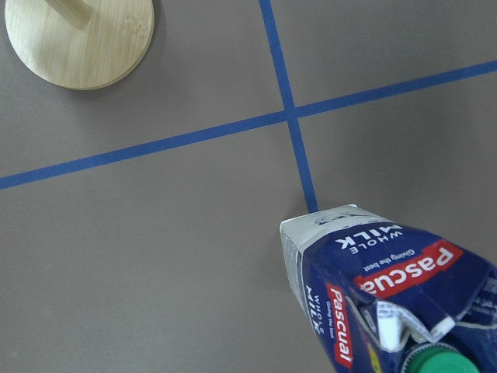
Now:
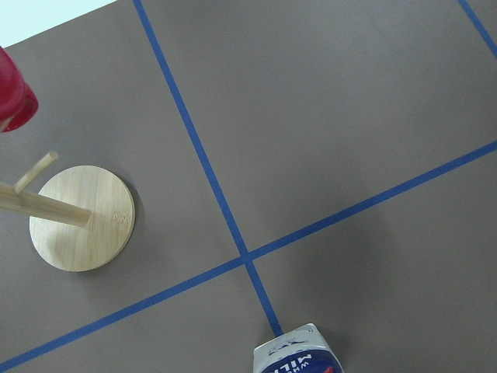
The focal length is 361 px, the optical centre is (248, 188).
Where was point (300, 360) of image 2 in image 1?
[384, 229]
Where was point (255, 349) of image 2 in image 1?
[282, 222]
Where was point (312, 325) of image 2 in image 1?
[355, 206]
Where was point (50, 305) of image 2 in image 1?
[29, 127]
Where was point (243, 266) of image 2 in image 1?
[285, 123]
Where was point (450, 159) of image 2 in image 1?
out of view
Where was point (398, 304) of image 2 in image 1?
[458, 200]
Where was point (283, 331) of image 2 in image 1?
[319, 208]
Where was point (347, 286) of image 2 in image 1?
[405, 170]
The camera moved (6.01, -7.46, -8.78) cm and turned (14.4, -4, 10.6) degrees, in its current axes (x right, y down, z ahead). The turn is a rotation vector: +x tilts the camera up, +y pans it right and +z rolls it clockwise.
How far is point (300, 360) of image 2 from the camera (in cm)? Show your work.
In image 1: (384, 229)
Lens distortion: small
Without the rotation = (384, 229) rotated by (-14.4, 4, -10.6) degrees = (437, 297)
Disparity in x = 437 - 300 = 137 px
Pixels from centre = 437 - 248 = 189 px
Depth = (focal length * move right - pixels from centre * move ahead) / disparity = (361 * 6.01 - 189 * (-8.78)) / 137 = (2169.61 - (-1659.42)) / 137 = 3829.03 / 137 = 27.9 cm
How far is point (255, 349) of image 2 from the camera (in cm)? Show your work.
In image 1: (282, 222)
Lens distortion: small
Without the rotation = (282, 222) rotated by (-14.4, 4, -10.6) degrees = (325, 308)
Disparity in x = 325 - 255 = 70 px
Pixels from centre = 325 - 248 = 77 px
Depth = (focal length * move right - pixels from centre * move ahead) / disparity = (361 * 6.01 - 77 * (-8.78)) / 70 = (2169.61 - (-676.06)) / 70 = 2845.67 / 70 = 40.7 cm
